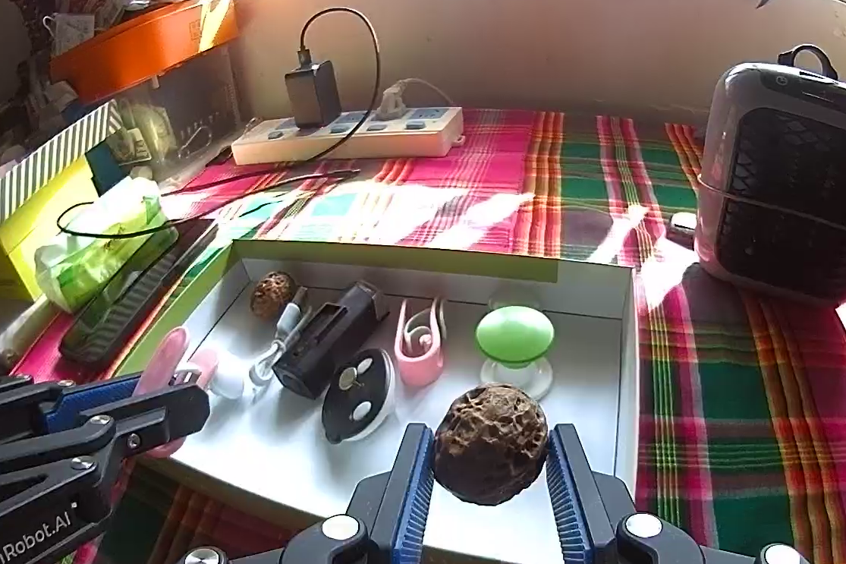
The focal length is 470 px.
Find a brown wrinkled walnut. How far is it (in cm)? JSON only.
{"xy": [490, 449], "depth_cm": 10.3}
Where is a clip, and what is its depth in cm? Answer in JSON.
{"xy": [419, 336], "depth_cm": 22.4}
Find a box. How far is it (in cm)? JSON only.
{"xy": [262, 456], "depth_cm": 19.1}
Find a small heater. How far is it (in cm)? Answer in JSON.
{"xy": [802, 162], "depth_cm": 18.6}
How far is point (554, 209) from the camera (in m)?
0.325
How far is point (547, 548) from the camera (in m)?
0.158
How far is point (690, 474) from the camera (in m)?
0.176
